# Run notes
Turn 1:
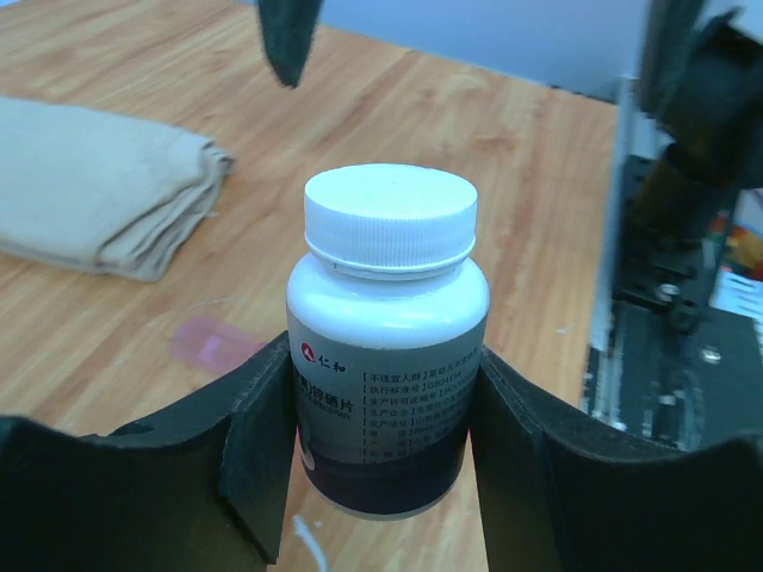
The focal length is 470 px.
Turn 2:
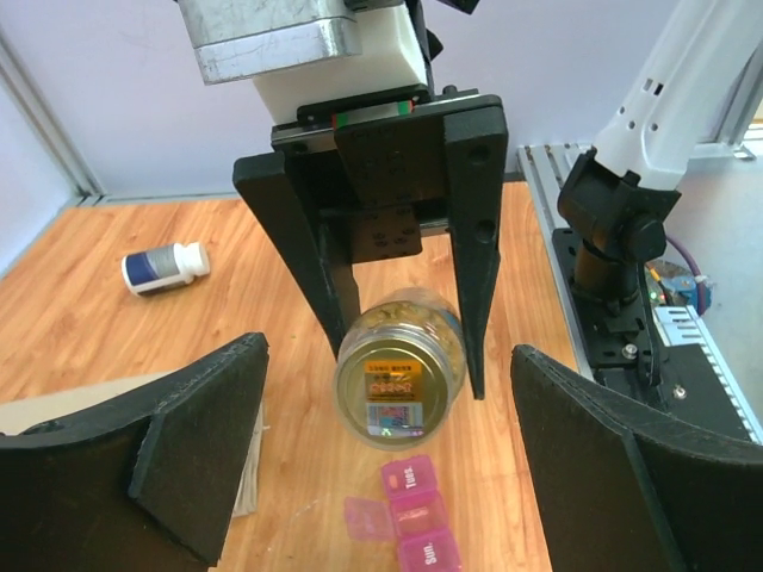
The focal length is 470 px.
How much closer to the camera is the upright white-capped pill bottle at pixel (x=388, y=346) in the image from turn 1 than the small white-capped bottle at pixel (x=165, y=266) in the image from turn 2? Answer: 43.8cm
